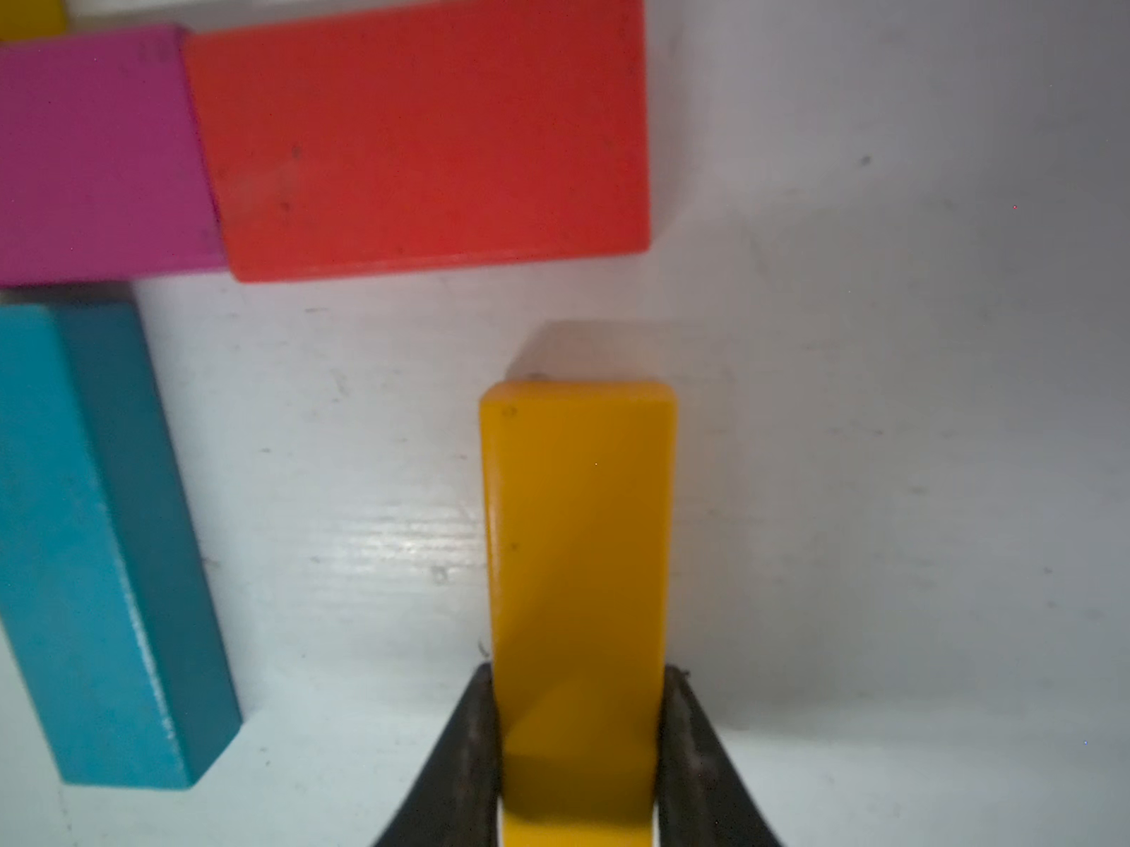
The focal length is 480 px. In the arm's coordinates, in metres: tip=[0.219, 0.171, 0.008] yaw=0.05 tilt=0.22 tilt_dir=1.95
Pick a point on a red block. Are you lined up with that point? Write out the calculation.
Red block: at (415, 136)
Spot straight below the gripper: (593, 696)
Gap right in the image ≈ -0.025 m
Gap up in the image ≈ 0.091 m
Image right, in the arm's axes = (cos(yaw), sin(yaw)) = (cos(0.05), sin(0.05)) = (0.999, 0.050)
Image up, in the arm's axes = (-sin(yaw), cos(yaw)) = (-0.050, 0.999)
Move = gap right × image right + gap up × image up = -0.025 × (0.999, 0.050) + 0.091 × (-0.050, 0.999) = (-0.030, 0.090) m
Goal = tip + move = (0.219, 0.171) + (-0.030, 0.090) = (0.189, 0.261) m
Length of the move = √((-0.030)² + 0.090²) = 0.095 m
Lined up (within 0.02 m)? 0.095 ≥ 0.02, so no
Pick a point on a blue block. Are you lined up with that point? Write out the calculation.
Blue block: at (34, 380)
Spot straight below the gripper: (593, 696)
Gap right in the image ≈ -0.091 m
Gap up in the image ≈ 0.059 m
Image right, in the arm's axes = (cos(yaw), sin(yaw)) = (cos(0.05), sin(0.05)) = (0.999, 0.050)
Image up, in the arm's axes = (-sin(yaw), cos(yaw)) = (-0.050, 0.999)
Move = gap right × image right + gap up × image up = -0.091 × (0.999, 0.050) + 0.059 × (-0.050, 0.999) = (-0.094, 0.054) m
Goal = tip + move = (0.219, 0.171) + (-0.094, 0.054) = (0.125, 0.225) m
Length of the move = √((-0.094)² + 0.054²) = 0.108 m
Lined up (within 0.02 m)? 0.108 ≥ 0.02, so no
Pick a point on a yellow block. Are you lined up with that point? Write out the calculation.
Yellow block: at (580, 615)
Spot straight below the gripper: (593, 696)
Gap right in the image ≈ -0.002 m
Gap up in the image ≈ 0.026 m
Image right, in the arm's axes = (cos(yaw), sin(yaw)) = (cos(0.05), sin(0.05)) = (0.999, 0.050)
Image up, in the arm's axes = (-sin(yaw), cos(yaw)) = (-0.050, 0.999)
Move = gap right × image right + gap up × image up = -0.002 × (0.999, 0.050) + 0.026 × (-0.050, 0.999) = (-0.003, 0.026) m
Goal = tip + move = (0.219, 0.171) + (-0.003, 0.026) = (0.216, 0.197) m
Length of the move = √((-0.003)² + 0.026²) = 0.026 m
Lined up (within 0.02 m)? 0.026 ≥ 0.02, so no
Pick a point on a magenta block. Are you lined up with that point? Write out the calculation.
Magenta block: at (48, 171)
Spot straight below the gripper: (593, 696)
Gap right in the image ≈ -0.080 m
Gap up in the image ≈ 0.088 m
Image right, in the arm's axes = (cos(yaw), sin(yaw)) = (cos(0.05), sin(0.05)) = (0.999, 0.050)
Image up, in the arm's axes = (-sin(yaw), cos(yaw)) = (-0.050, 0.999)
Move = gap right × image right + gap up × image up = -0.080 × (0.999, 0.050) + 0.088 × (-0.050, 0.999) = (-0.084, 0.084) m
Goal = tip + move = (0.219, 0.171) + (-0.084, 0.084) = (0.135, 0.255) m
Length of the move = √((-0.084)² + 0.084²) = 0.119 m
Lined up (within 0.02 m)? 0.119 ≥ 0.02, so no
